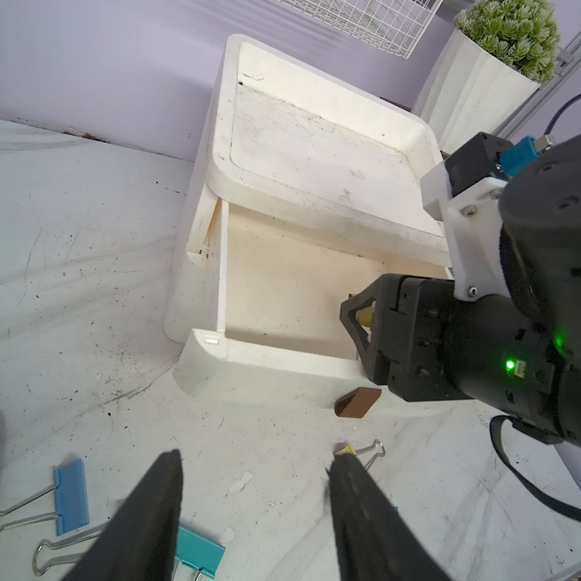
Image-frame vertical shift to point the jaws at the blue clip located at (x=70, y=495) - Down.
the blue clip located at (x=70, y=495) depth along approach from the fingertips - 123 mm.
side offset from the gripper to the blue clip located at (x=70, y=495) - Left by 175 mm.
